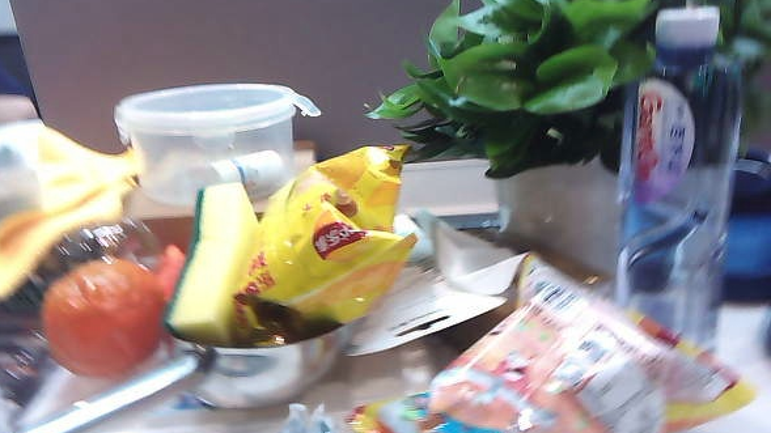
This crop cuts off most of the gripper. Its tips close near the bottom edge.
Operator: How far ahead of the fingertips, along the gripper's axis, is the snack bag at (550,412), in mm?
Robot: The approach-axis offset between the TCP and the snack bag at (550,412) is 121 mm.
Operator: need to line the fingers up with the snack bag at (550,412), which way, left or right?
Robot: With respect to the fingers, the snack bag at (550,412) is located on the right.
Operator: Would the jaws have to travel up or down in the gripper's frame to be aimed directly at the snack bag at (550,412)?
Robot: For pointing at the snack bag at (550,412), the required vertical shift in the end effector's frame is down.
